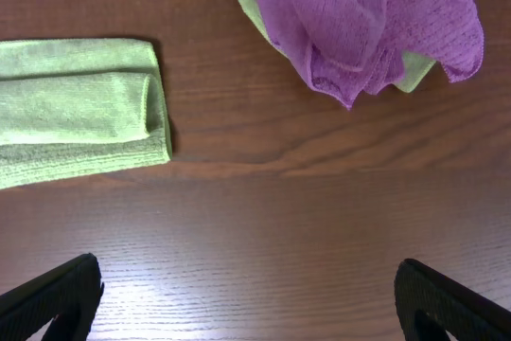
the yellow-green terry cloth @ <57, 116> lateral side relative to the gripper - Left.
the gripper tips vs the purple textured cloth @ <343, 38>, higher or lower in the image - Lower.
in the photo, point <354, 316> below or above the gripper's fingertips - Below.
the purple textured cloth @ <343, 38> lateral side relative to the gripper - Right.
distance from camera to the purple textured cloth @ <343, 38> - 8.4 inches.
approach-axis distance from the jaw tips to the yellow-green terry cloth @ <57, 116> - 7.4 inches.
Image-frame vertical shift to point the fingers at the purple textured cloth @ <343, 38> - Up.
